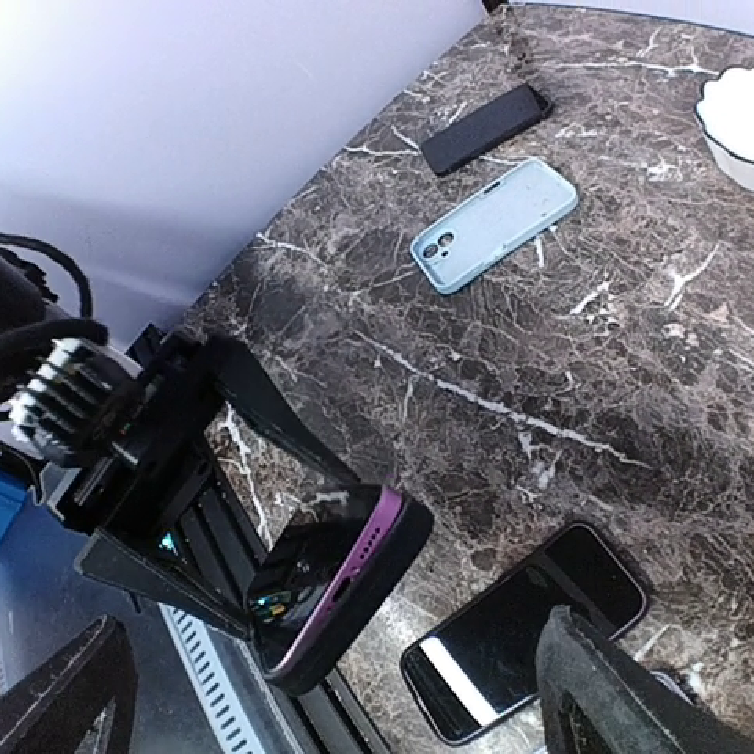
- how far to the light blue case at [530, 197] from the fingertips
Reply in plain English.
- Looks like 43.8 cm.
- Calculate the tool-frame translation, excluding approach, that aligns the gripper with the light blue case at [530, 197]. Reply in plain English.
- Move the gripper 16.9 cm right and 4.3 cm up.
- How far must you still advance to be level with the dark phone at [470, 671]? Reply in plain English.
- That'd be 11.7 cm.
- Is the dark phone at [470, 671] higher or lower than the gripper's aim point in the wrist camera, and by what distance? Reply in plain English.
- 19.2 cm down.
